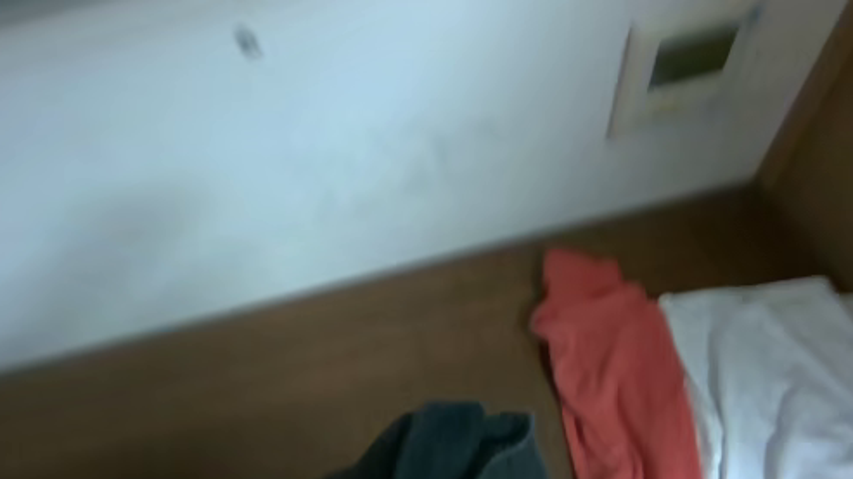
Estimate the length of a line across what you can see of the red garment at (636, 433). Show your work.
Real size ~ 11.8 cm
Edge pixels: (569, 446), (692, 423)
Size in the image = sqrt((692 - 569)**2 + (446 - 423)**2) = 125 px
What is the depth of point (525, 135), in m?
0.604
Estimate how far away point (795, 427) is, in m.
0.541
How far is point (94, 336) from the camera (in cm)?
71.2
